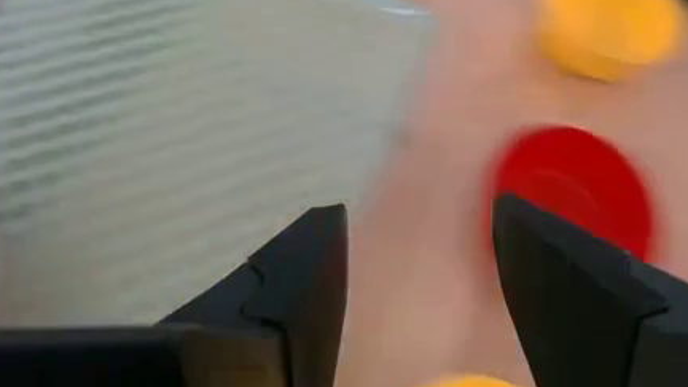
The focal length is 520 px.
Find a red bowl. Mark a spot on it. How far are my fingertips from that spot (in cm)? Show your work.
Where the fingertips would meet: at (415, 212), depth ≈ 11.0 cm
Red bowl: at (562, 169), depth ≈ 37.9 cm
Forward = object depth - fingertip depth = 37.9 - 11.0 = 26.9 cm
Right of the fingertips ≈ 13.4 cm
Down from the fingertips ≈ 1.6 cm
Distance = √(forward² + right² + down²) = √(26.9² + 13.4² + 1.6²) = 30.1 cm
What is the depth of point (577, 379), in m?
0.072
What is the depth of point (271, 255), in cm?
7.7
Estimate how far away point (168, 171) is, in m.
0.226
